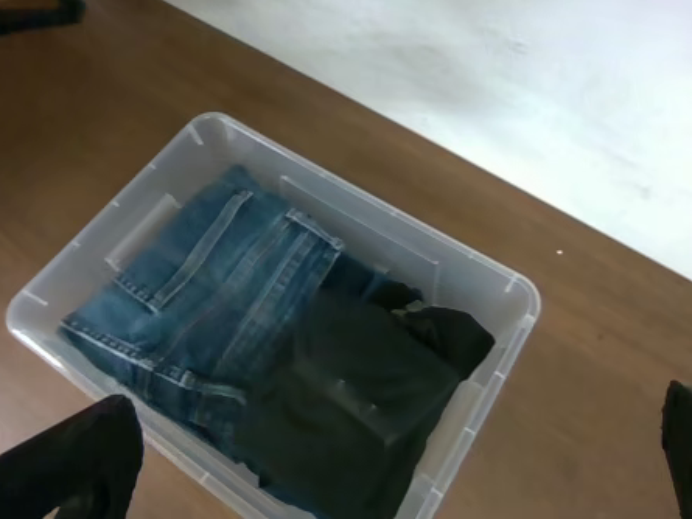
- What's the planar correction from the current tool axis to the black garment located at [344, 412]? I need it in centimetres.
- 2.8 centimetres left and 20.2 centimetres down
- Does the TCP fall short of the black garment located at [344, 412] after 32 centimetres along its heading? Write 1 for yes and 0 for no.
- 0
